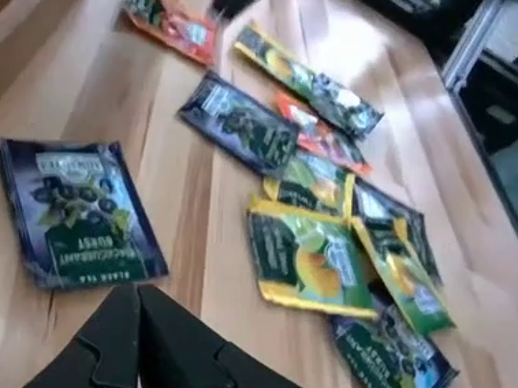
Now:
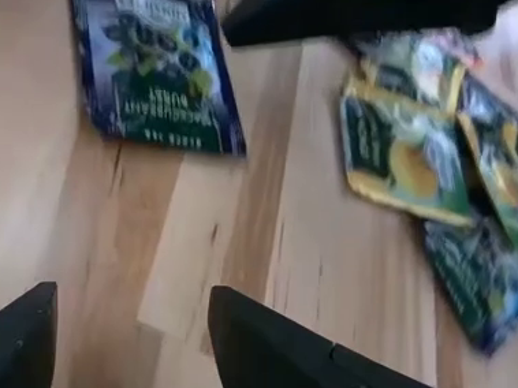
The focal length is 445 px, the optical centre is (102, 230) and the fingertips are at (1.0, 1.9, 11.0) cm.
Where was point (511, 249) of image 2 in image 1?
[415, 332]
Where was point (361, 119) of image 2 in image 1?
[267, 233]
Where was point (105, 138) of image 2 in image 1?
[43, 289]
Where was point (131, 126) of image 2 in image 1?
[68, 276]
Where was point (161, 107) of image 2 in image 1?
[91, 252]
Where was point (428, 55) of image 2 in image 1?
[321, 168]
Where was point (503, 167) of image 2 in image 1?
[397, 258]
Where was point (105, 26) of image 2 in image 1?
[33, 191]
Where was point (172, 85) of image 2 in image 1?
[97, 230]
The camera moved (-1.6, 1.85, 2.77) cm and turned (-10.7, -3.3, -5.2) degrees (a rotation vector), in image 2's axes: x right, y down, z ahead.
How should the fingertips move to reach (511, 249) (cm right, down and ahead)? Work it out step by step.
Same point in image 1: (415, 332)
Lens distortion: small
Corrected for the turn = (415, 332) rotated by (10.7, 3.3, 5.2) degrees = (437, 279)
Shift in x = 437 − 511 = -74 px
Pixels from centre = 437 − 102 = 335 px
Depth = (focal length × move right − pixels from centre × move ahead) / shift = (445 × (-1.6) − 335 × 2.77) / (-74) = (-712 − 927.95) / (-74) = -1639.95 / (-74) = 22.2 cm
Right of the camera ≈ 20.7 cm
Down from the camera ≈ 1.0 cm
Offset = (right, down, depth) − fingertips = (20.7, 1.0, 22.2) − (1.0, 1.9, 11.0) = (19.7, -0.9, 11.2) cm
Would the fingertips close on that exact spot? no
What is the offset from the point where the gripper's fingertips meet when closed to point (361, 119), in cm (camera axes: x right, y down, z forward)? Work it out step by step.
Same point in image 1: (267, 233)
Lens distortion: small
Corrected for the turn = (267, 233) rotated by (10.7, 3.3, 5.2) degrees = (302, 165)
Shift in x = 302 − 361 = -59 px
Pixels from centre = 302 − 102 = 200 px
Depth = (focal length × move right − pixels from centre × move ahead) / shift = (445 × (-1.6) − 200 × 2.77) / (-59) = (-712 − 554) / (-59) = -1266 / (-59) = 21.5 cm
Right of the camera ≈ 12.7 cm
Down from the camera ≈ -5.4 cm
Offset = (right, down, depth) − fingertips = (12.7, -5.4, 21.5) − (1.0, 1.9, 11.0) = (11.7, -7.3, 10.5) cm
Would the fingertips close on that exact spot? no
